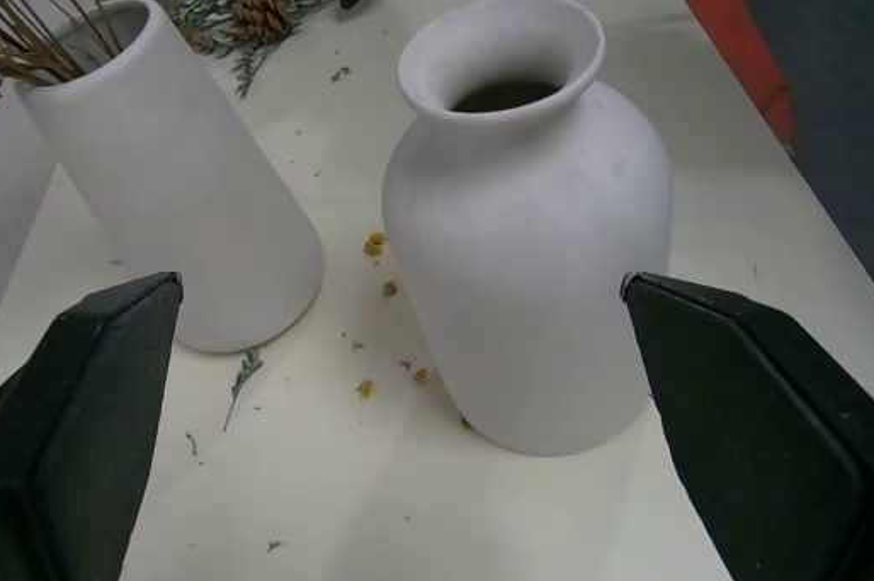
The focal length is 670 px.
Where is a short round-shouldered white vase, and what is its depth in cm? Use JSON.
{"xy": [531, 218], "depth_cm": 15.1}
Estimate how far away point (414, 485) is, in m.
0.23
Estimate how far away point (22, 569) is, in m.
0.06
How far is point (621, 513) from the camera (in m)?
0.20
